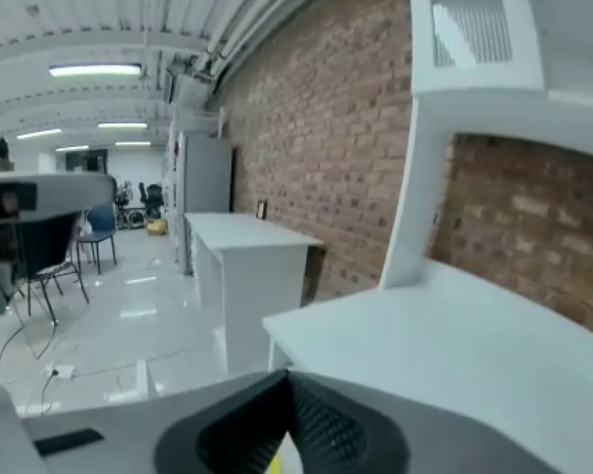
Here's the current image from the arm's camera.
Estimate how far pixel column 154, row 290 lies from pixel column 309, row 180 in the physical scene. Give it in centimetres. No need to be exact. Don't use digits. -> one hundred seventy-one centimetres
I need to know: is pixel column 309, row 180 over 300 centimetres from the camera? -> no
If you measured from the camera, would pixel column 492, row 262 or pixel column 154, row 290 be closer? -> pixel column 492, row 262
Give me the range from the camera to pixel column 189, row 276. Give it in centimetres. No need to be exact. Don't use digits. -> two hundred nine centimetres
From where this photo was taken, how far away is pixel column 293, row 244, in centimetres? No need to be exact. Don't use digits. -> one hundred six centimetres
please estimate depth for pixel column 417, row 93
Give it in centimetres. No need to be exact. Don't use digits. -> forty-four centimetres
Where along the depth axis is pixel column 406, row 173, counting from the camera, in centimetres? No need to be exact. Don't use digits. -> forty-nine centimetres
